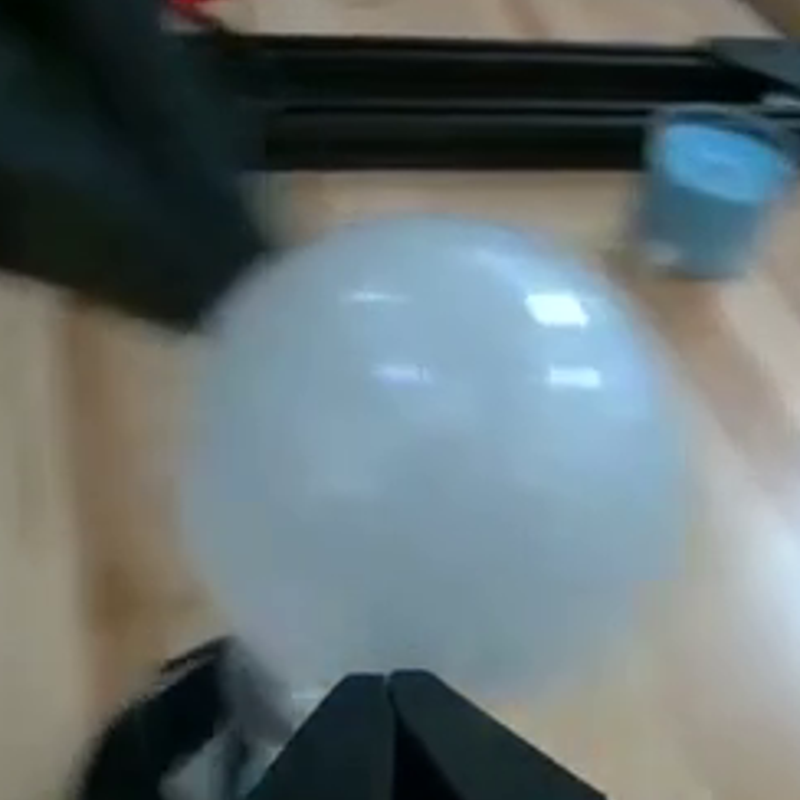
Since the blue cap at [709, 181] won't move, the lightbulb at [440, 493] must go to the right in the image to meet it.
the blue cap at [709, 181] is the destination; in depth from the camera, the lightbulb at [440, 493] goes farther
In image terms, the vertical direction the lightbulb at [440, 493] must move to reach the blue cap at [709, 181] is up.
